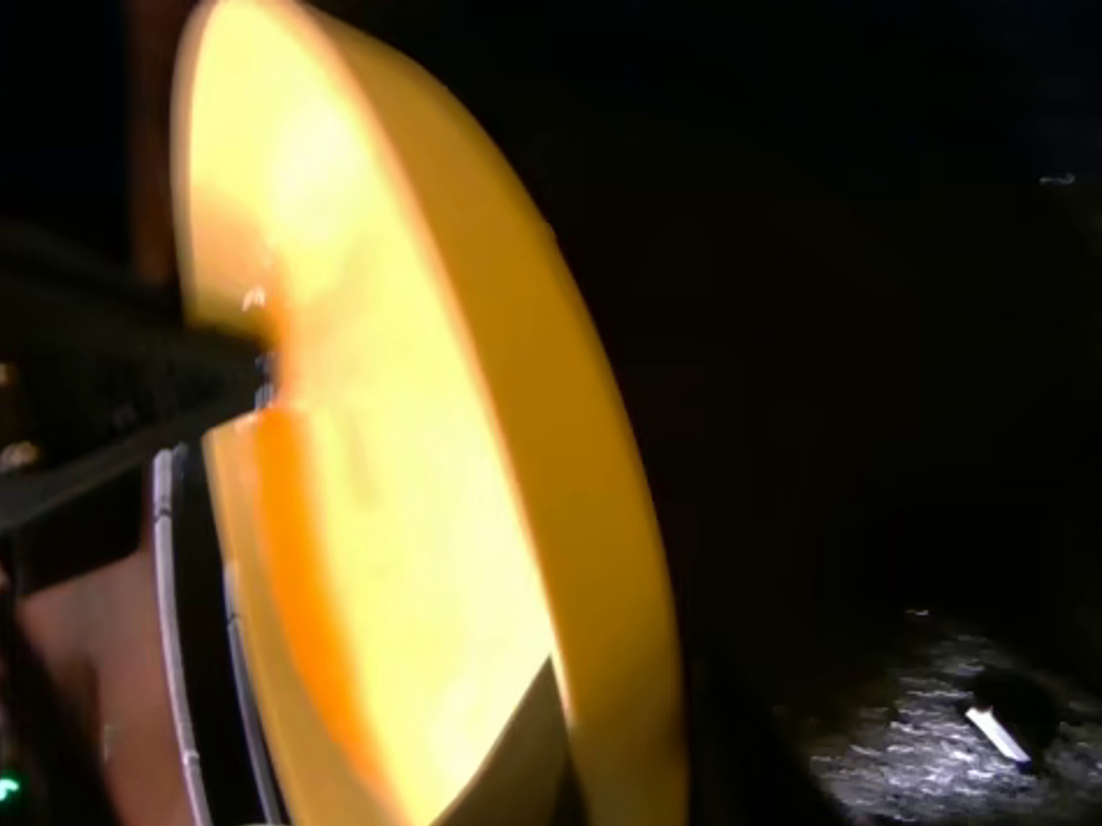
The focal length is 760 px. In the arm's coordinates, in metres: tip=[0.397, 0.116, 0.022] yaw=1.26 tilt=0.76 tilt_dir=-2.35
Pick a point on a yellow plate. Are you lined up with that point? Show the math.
Yellow plate: at (435, 520)
Going straight down, the gripper lands at: (750, 616)
Offset right in the image: about -0.064 m
Offset up in the image: about 0.008 m
Image right, in the arm's axes = (cos(yaw), sin(yaw)) = (cos(1.26), sin(1.26)) = (0.306, 0.952)
Image up, in the arm's axes = (-sin(yaw), cos(yaw)) = (-0.952, 0.306)
Move = offset right * image right + offset up * image up = -0.064 * (0.306, 0.952) + 0.008 * (-0.952, 0.306) = (-0.027, -0.058) m
Goal = tip + move = (0.397, 0.116) + (-0.027, -0.058) = (0.370, 0.058) m
Length of the move = sqrt((-0.027)^2 + (-0.058)^2) = 0.064 m
Lined up (within 0.02 m)? 0.064 >= 0.02, so no
